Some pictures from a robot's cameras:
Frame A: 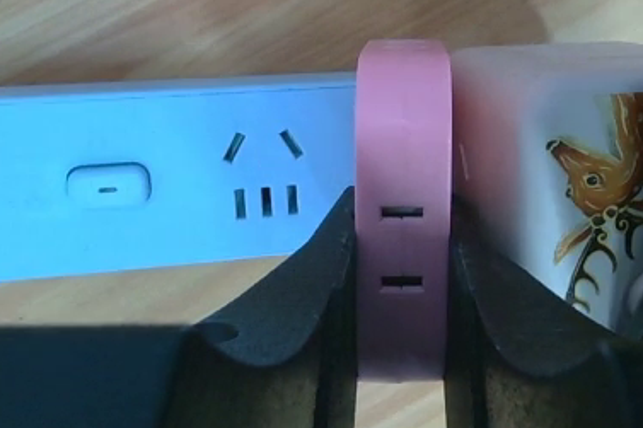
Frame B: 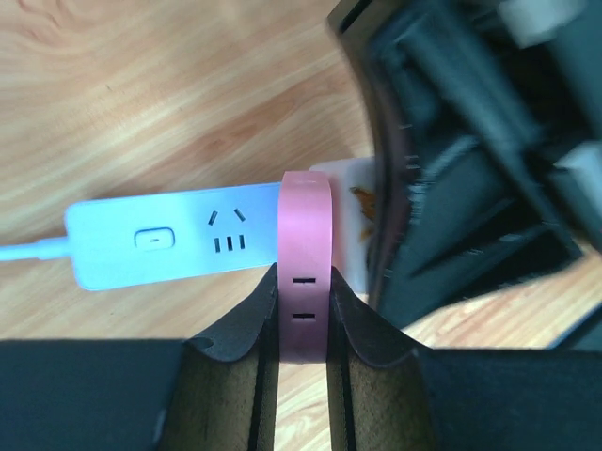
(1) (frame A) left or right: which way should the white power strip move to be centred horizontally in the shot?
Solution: Right
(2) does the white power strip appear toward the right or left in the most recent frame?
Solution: Left
